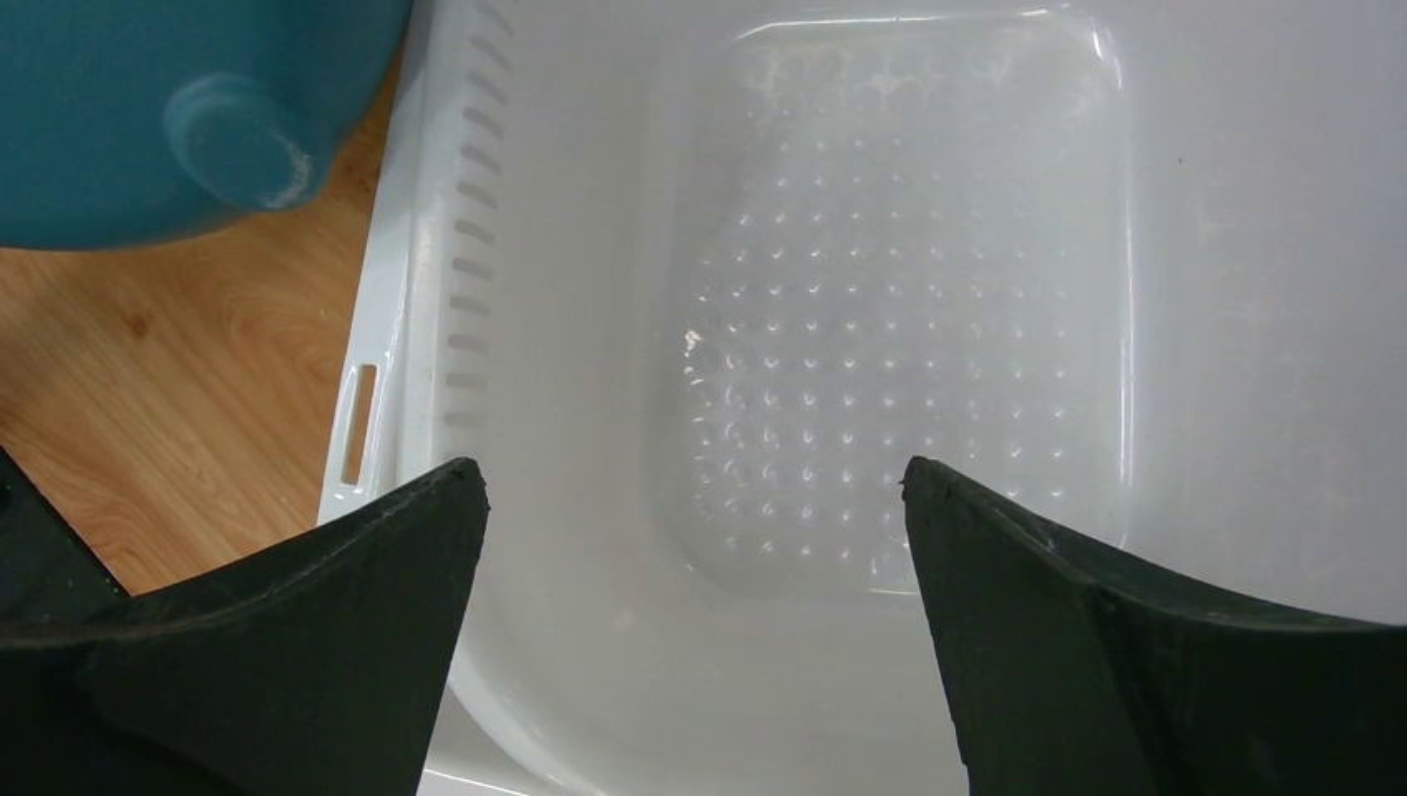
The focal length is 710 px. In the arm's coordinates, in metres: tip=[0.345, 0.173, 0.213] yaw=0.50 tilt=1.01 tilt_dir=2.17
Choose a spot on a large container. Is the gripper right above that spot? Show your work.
Large container: at (793, 244)
Spot straight below the gripper: (753, 483)
Offset right in the picture ≈ 0.022 m
Offset up in the picture ≈ 0.112 m
Picture right, in the arm's axes = (cos(yaw), sin(yaw)) = (cos(0.50), sin(0.50)) = (0.878, 0.479)
Picture up, in the arm's axes = (-sin(yaw), cos(yaw)) = (-0.479, 0.878)
Move = offset right · picture right + offset up · picture up = 0.022 · (0.878, 0.479) + 0.112 · (-0.479, 0.878) = (-0.034, 0.109) m
Target = tip + move = (0.345, 0.173) + (-0.034, 0.109) = (0.311, 0.282) m
Distance to move = √((-0.034)² + 0.109²) = 0.114 m
Lined up (within 0.02 m)? 0.114 ≥ 0.02, so no
